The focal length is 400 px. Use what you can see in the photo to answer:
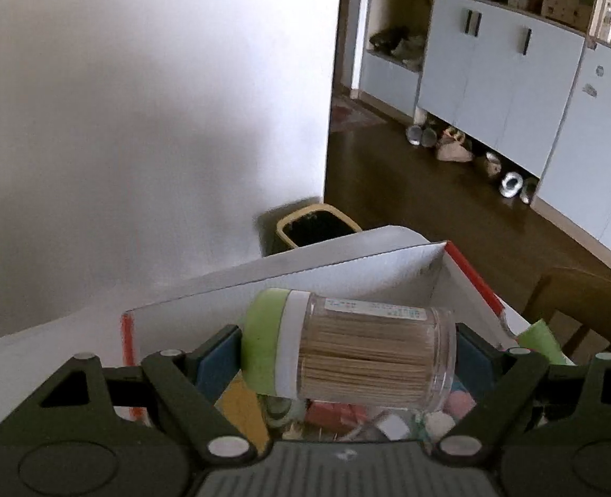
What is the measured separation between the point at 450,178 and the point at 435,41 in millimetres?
823

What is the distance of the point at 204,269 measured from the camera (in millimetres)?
1293

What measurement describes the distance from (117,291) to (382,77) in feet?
7.167

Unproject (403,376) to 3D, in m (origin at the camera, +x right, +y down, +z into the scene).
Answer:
(0.031, 0.042, 0.120)

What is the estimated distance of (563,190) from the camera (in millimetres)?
1603

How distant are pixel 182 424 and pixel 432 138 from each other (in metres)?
2.411

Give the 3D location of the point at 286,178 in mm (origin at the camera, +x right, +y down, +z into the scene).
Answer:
(-62, -219, 1229)

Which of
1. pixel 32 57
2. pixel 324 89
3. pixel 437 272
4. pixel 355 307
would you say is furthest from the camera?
pixel 324 89

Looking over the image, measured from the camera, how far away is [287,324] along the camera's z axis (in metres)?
0.125

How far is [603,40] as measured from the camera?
1.143m

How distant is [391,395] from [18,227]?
1.078m

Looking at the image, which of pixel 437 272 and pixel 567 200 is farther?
pixel 567 200

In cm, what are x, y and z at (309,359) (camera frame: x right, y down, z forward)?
(0.1, 3.5, 12.2)

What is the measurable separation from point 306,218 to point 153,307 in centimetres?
102.2

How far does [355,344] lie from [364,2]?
2.774m

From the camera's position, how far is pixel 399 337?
0.125 meters

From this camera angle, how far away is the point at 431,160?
7.043ft

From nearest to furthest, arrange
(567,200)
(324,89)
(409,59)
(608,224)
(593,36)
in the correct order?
(324,89) → (593,36) → (608,224) → (567,200) → (409,59)

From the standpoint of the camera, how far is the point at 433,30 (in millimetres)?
1941

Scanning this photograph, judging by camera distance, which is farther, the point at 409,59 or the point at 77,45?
the point at 409,59

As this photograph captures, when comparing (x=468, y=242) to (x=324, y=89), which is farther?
(x=468, y=242)

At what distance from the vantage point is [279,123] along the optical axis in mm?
1091

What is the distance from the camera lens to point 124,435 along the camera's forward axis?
0.063m
